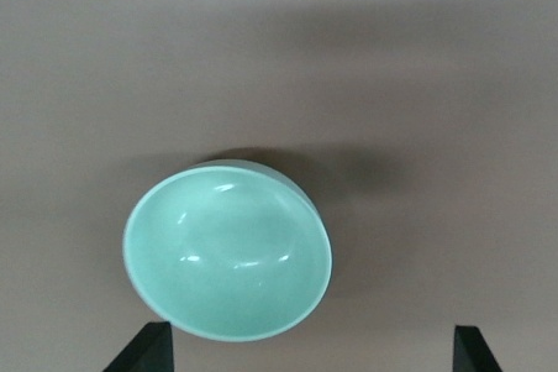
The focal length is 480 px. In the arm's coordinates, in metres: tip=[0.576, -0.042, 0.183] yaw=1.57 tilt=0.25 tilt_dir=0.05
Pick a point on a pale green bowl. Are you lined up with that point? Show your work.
Pale green bowl: at (229, 252)
Where the gripper would land: (326, 150)
Gap right in the image ≈ -0.074 m
Gap up in the image ≈ -0.077 m
Image right, in the arm's axes = (cos(yaw), sin(yaw)) = (cos(1.57), sin(1.57)) = (0.001, 1.000)
Image up, in the arm's axes = (-sin(yaw), cos(yaw)) = (-1.000, 0.001)
Move = gap right × image right + gap up × image up = -0.074 × (0.001, 1.000) + (-0.077) × (-1.000, 0.001) = (0.077, -0.074) m
Goal = tip + move = (0.576, -0.042) + (0.077, -0.074) = (0.653, -0.116) m
Length of the move = √(0.077² + (-0.074)²) = 0.107 m
Lined up (within 0.02 m)? 0.107 ≥ 0.02, so no
